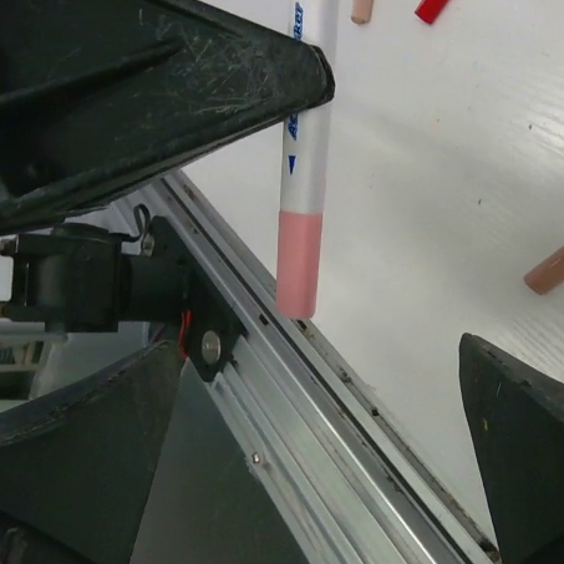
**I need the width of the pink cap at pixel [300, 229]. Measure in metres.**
0.011 metres

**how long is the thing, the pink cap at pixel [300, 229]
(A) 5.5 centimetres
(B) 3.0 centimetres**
(B)

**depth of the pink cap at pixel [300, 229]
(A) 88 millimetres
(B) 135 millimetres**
(B)

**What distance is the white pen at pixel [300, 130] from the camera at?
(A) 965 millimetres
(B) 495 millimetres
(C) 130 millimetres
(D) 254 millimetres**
(C)

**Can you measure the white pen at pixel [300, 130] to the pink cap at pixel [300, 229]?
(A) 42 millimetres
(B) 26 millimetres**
(B)

